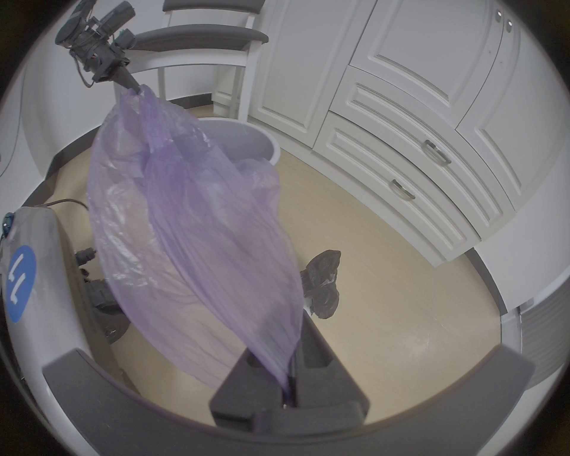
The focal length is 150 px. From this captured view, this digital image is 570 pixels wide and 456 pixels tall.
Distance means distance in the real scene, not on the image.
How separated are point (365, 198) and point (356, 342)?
53.4 centimetres

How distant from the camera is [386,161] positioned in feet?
1.537

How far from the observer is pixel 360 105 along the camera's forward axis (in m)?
0.405

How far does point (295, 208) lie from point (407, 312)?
20.16 inches

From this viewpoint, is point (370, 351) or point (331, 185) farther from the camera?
point (331, 185)

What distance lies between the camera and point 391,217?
22.51 inches

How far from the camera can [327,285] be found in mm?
206

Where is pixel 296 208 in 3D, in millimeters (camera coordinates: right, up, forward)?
(40, 68, 505)

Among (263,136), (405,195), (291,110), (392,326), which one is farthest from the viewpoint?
(291,110)

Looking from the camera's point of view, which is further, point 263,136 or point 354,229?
point 354,229

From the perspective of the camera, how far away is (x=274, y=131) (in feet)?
2.246

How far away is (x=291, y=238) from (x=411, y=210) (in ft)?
1.606

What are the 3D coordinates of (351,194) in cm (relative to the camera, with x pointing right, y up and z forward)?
(29.6, 15.1, 64.4)

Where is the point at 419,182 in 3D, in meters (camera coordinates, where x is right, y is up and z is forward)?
(0.475, 0.163, 0.426)

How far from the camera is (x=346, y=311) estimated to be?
1.131ft

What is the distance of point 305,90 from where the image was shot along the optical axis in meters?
0.478

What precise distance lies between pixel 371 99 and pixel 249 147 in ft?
1.467

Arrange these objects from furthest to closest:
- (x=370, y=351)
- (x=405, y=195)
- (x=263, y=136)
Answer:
(x=405, y=195) > (x=370, y=351) > (x=263, y=136)

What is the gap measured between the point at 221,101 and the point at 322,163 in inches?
29.46

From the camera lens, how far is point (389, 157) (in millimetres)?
449

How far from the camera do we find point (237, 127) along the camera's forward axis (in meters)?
0.272

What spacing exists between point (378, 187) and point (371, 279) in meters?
0.355

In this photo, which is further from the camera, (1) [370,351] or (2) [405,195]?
(2) [405,195]
